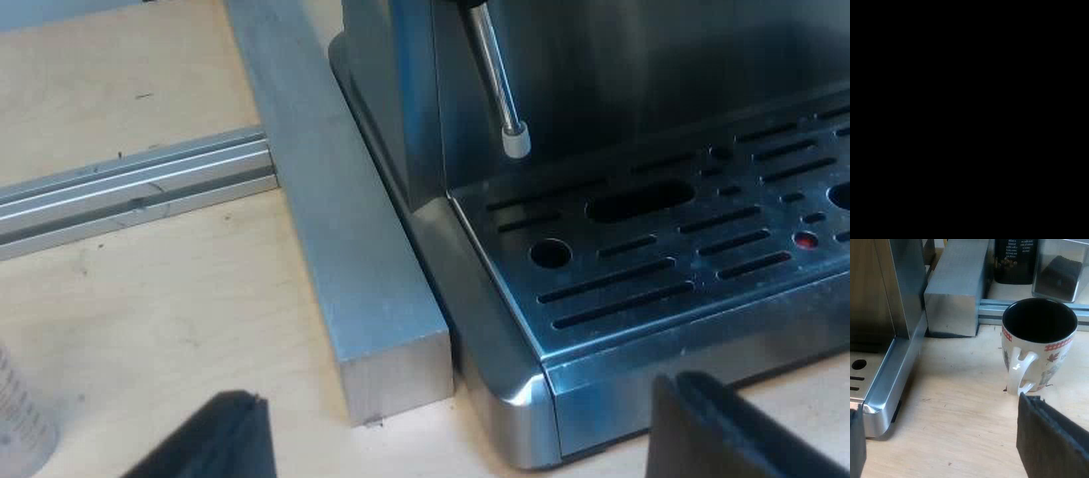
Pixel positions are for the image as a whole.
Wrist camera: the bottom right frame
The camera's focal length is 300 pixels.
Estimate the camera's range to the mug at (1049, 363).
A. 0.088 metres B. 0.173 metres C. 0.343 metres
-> C.
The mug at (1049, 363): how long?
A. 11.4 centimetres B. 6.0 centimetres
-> A.
